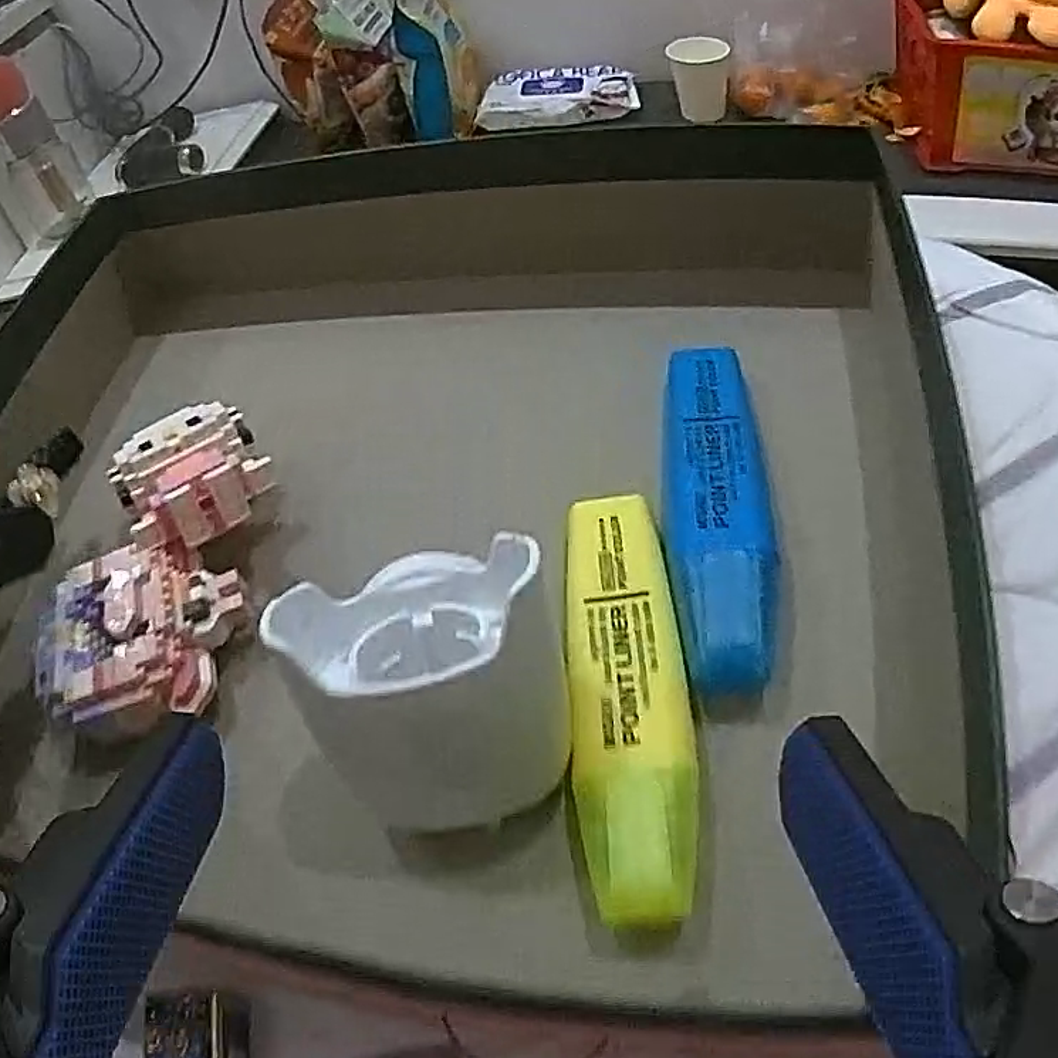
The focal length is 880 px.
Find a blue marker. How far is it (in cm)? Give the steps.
Pixel: (722, 544)
Opposite edges: (663, 530), (771, 513)
Size in pixels = √((771 - 663)² + (530 - 513)²) = 109 px
Real size ≈ 2.6 cm
Depth = focal length × real size / size in pixels = 880 × 2.6 / 109 = 21.0 cm
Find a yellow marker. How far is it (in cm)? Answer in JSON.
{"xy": [635, 774], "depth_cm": 16.9}
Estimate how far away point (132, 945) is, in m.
0.08
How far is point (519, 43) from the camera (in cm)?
102.3
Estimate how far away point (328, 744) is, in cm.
16.7
